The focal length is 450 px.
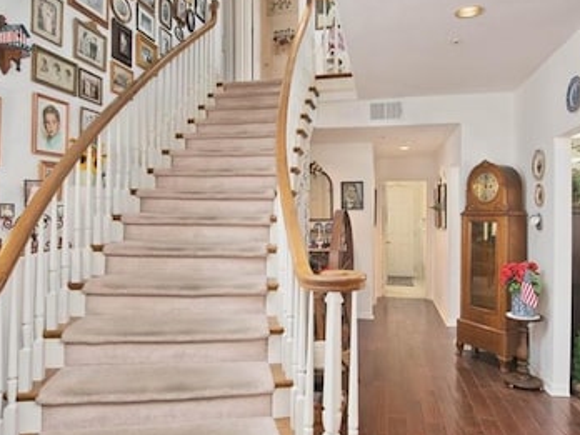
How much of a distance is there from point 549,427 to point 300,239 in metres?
2.29

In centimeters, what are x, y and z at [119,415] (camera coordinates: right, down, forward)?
(-78, 91, 204)

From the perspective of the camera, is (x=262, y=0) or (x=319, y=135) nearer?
(x=319, y=135)

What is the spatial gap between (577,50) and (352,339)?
2811mm

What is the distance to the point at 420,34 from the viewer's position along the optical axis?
331cm

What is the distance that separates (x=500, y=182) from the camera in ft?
14.4

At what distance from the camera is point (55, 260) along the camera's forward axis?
2.37m

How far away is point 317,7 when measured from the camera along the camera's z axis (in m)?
5.98

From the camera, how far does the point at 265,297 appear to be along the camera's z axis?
265 centimetres

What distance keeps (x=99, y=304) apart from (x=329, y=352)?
1469 mm

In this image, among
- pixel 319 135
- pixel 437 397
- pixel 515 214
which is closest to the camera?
pixel 437 397

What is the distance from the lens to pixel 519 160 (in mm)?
4601

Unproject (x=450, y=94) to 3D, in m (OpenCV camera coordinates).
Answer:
(1.70, -1.30, 4.87)

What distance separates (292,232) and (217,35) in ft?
13.0

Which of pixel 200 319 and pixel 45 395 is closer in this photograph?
pixel 45 395

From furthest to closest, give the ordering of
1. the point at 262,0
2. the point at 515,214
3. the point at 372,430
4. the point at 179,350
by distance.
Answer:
the point at 262,0, the point at 515,214, the point at 372,430, the point at 179,350

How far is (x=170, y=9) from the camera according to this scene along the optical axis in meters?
4.57

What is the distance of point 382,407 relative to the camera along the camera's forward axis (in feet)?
10.9

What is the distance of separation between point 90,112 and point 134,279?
53.5 inches

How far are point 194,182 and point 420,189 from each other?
7.11 m

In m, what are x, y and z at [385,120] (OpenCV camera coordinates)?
(1.08, -1.08, 5.17)

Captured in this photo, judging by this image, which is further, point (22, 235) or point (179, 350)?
point (179, 350)

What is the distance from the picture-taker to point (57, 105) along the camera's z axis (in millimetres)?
2948
